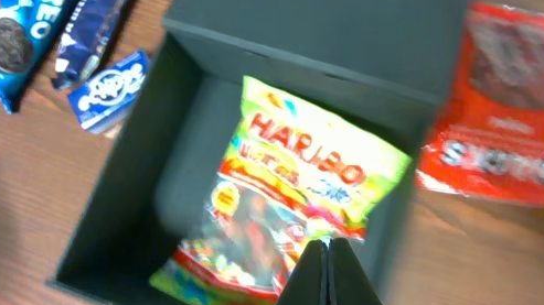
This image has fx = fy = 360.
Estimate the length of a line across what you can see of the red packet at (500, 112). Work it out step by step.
Real size ≈ 16.4 cm
Edge pixels: (489, 199), (515, 8)
Size in pixels = sqrt((515 - 489)^2 + (199 - 8)^2) = 193 px
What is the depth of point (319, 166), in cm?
28.0
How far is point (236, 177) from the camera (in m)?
0.282
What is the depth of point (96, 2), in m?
0.319
